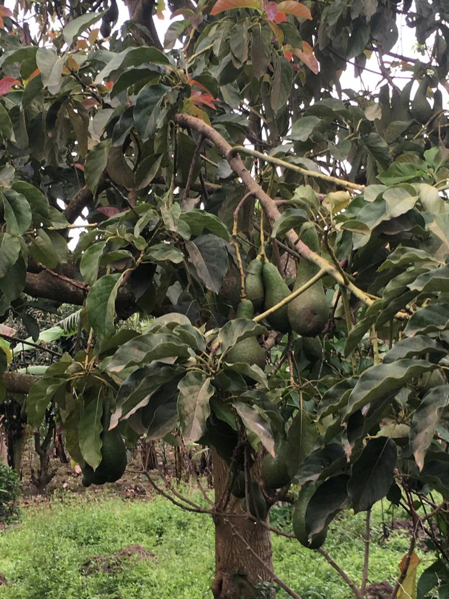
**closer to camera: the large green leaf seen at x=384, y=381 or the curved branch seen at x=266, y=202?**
large green leaf

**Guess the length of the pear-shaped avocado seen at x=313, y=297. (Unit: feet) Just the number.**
0.6

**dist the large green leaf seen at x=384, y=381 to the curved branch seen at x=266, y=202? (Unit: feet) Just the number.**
1.7

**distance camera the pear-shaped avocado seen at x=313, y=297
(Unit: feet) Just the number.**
5.2

